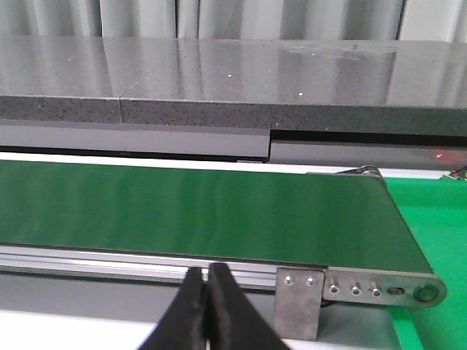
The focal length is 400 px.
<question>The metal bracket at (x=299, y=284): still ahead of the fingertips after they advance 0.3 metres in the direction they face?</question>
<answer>No.</answer>
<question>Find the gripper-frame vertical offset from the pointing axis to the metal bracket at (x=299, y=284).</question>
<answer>Down 0.101 metres.</answer>
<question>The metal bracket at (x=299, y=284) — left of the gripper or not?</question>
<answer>No.</answer>
